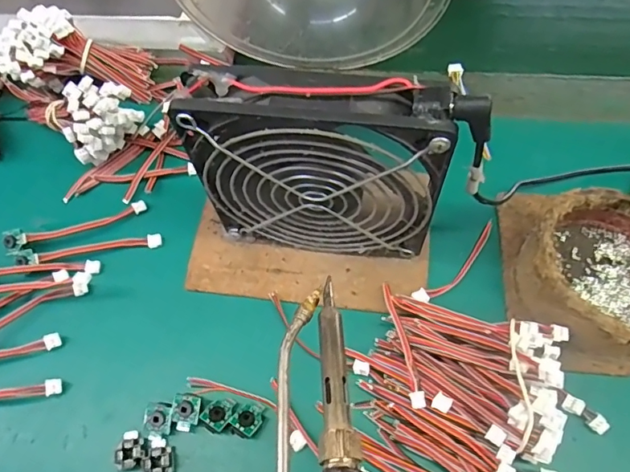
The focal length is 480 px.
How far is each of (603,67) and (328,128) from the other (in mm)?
281

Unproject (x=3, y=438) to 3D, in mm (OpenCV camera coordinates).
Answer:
(-168, 109, 258)

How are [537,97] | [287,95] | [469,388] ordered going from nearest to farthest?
1. [287,95]
2. [469,388]
3. [537,97]

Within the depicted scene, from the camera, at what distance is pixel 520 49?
0.38m

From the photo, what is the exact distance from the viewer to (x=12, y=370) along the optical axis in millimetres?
275

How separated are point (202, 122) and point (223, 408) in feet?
0.48

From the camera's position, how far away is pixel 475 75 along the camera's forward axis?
36.1 cm

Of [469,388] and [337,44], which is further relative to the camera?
[337,44]

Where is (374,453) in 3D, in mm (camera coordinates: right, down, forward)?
(30, 111, 243)

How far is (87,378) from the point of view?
0.27m

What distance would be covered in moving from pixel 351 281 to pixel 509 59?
0.23m

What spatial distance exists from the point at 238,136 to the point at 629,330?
20.6 centimetres

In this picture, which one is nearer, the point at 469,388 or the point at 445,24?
the point at 469,388

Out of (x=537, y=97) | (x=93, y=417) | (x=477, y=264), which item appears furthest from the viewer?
(x=537, y=97)

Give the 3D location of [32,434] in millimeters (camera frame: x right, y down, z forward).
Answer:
(-153, 108, 260)

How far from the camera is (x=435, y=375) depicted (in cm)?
24.2

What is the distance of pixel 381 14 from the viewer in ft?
1.08

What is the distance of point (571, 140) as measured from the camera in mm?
322

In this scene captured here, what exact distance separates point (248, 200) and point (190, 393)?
10.8 cm

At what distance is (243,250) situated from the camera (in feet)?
0.98

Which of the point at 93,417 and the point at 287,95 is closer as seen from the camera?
the point at 287,95

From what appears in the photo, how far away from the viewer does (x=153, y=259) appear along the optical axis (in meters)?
0.30

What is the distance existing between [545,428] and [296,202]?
0.16 meters
